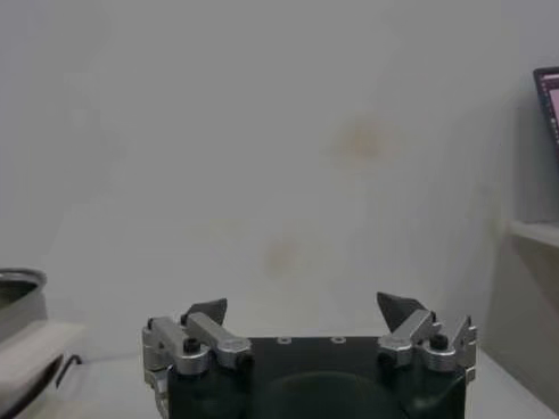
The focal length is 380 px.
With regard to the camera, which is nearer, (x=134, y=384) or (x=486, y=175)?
(x=134, y=384)

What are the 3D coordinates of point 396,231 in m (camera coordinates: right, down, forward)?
(0.199, 0.038, 0.634)

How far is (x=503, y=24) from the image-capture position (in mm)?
599

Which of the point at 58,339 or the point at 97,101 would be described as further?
the point at 97,101

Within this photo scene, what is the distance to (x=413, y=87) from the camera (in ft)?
1.970

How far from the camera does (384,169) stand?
61.6 centimetres

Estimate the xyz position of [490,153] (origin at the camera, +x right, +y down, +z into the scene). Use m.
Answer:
(0.356, -0.095, 0.626)

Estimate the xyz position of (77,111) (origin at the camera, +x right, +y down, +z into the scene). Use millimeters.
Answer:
(-302, -147, 565)

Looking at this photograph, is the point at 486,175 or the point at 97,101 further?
the point at 486,175

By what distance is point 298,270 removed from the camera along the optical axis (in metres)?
0.630

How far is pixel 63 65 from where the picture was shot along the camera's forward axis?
554 mm

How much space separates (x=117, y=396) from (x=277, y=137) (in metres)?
0.442

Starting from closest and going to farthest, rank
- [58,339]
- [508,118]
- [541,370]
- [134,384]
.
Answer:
[58,339] → [134,384] → [508,118] → [541,370]

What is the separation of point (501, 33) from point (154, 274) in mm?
687

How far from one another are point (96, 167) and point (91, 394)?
332 millimetres

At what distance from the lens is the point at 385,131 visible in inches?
23.90

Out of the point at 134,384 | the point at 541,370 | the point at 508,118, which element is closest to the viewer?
the point at 134,384

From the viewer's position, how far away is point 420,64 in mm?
597

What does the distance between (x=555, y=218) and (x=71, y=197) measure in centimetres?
81.1

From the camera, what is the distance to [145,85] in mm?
567

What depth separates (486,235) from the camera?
2.122ft

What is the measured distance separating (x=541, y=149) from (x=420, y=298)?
32.8 cm

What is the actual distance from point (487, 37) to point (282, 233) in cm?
45.9
